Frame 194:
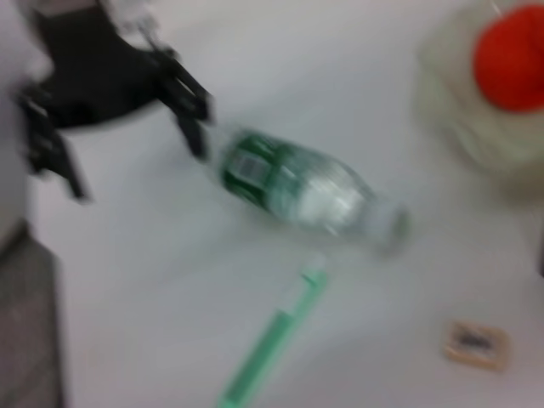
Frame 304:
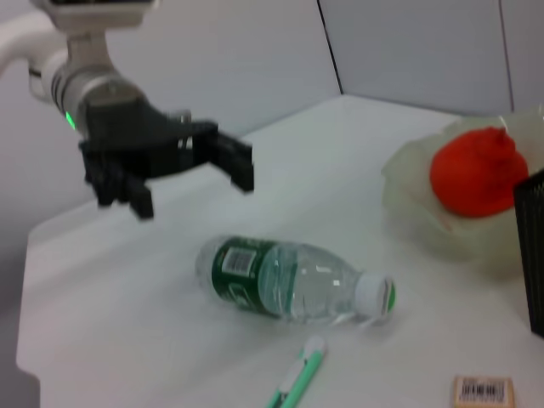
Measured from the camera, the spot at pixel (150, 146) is 34.0cm away.
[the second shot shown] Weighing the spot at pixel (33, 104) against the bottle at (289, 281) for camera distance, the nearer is the bottle at (289, 281).
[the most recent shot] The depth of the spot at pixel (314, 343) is 37.4cm.
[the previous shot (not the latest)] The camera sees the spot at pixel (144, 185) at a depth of 50.9cm.
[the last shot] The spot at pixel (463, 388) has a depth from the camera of 29.9cm.
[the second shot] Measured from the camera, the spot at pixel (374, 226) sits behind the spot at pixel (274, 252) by 11.3cm.
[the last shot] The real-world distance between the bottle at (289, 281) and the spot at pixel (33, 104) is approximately 60.4cm.
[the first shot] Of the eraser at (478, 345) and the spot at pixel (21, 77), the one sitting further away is the spot at pixel (21, 77).
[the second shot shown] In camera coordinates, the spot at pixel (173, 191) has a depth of 78.1cm.
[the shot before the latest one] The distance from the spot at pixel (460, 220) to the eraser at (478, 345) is 10.1cm.
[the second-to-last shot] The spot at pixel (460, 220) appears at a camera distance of 37.5cm.
